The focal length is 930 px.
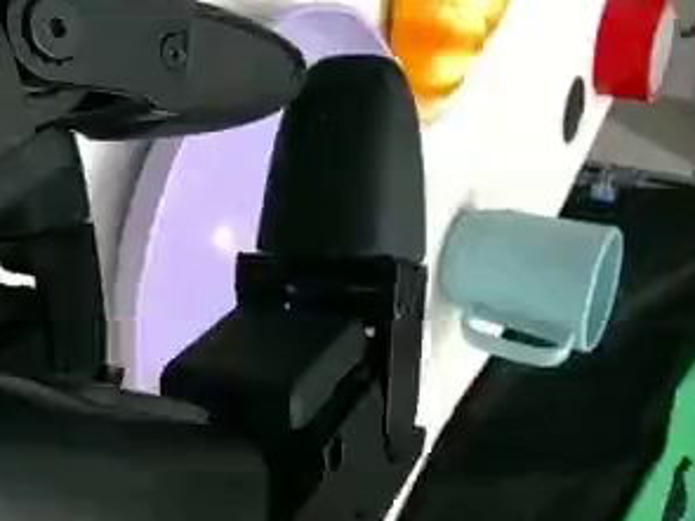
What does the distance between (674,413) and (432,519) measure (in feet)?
0.98

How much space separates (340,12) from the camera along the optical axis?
365mm

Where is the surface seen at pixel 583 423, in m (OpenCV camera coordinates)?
(0.249, 0.173, 1.002)

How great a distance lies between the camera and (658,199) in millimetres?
1175

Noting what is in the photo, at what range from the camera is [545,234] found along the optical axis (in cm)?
57.5

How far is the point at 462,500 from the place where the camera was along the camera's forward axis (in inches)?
37.64

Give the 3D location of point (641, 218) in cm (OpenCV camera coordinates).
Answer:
(36.0, -5.3, 116.4)

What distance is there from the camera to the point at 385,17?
1.449ft

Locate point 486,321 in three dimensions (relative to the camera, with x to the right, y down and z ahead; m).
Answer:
(0.087, 0.039, 0.593)

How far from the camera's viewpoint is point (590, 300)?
0.56 meters

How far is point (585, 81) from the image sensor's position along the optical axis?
79.0cm

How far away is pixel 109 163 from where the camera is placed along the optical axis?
285 millimetres

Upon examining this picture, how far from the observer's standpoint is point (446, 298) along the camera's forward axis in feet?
1.97

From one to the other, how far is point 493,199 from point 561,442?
0.43 meters
